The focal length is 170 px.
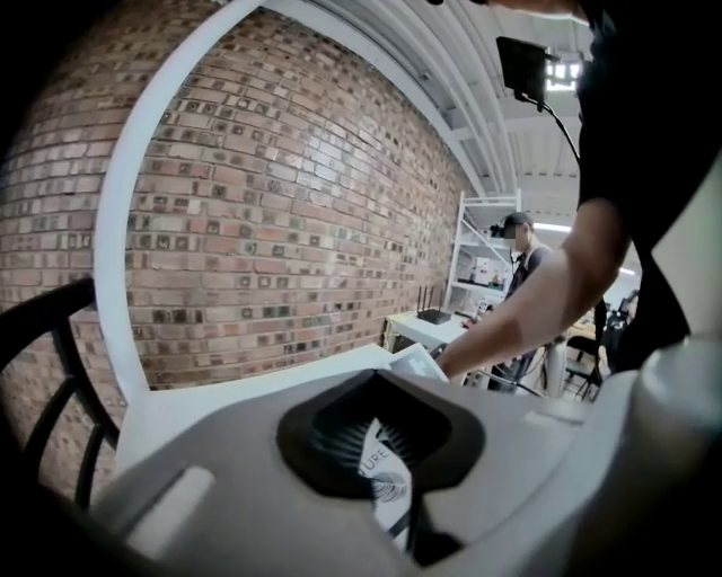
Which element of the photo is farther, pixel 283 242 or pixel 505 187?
pixel 505 187

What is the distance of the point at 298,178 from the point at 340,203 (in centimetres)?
23.3

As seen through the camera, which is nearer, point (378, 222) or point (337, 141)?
point (337, 141)

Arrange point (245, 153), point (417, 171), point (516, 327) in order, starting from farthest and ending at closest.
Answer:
point (417, 171) → point (245, 153) → point (516, 327)

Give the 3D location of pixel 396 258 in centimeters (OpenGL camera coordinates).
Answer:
(22.2, 19.6, -116.5)

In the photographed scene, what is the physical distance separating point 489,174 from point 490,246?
2.083 metres

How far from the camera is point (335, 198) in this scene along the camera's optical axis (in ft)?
2.521

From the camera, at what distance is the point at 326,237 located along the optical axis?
0.781 m

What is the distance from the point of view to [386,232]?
3.443 feet

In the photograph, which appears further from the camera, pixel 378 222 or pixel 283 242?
pixel 378 222

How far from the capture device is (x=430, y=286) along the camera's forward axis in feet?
5.316

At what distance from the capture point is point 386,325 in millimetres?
1227

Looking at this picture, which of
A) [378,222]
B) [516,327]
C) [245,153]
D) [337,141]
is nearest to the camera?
[516,327]

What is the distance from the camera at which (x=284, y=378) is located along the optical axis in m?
0.446

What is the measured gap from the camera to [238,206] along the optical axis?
1.678ft

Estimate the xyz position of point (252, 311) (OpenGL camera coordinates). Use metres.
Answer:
(-0.455, -0.102, -0.613)

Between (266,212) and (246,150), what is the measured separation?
0.265 metres

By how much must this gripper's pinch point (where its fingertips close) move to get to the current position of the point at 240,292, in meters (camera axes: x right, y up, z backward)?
(-0.486, 0.031, -0.464)

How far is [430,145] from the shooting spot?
1.208m

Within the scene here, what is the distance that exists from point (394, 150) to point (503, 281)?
1902mm

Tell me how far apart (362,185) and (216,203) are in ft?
2.303

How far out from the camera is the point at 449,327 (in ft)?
3.750

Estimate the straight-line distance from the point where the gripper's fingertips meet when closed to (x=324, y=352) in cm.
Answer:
87.5

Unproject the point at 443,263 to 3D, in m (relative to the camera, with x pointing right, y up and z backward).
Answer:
(0.854, 0.254, -1.732)

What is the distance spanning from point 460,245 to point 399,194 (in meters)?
1.217

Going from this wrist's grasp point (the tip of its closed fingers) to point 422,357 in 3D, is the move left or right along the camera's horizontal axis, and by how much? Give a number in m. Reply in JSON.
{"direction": "right", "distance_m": 0.072}

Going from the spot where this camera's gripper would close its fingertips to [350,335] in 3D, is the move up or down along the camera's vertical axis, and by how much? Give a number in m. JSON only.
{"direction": "down", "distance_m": 0.241}
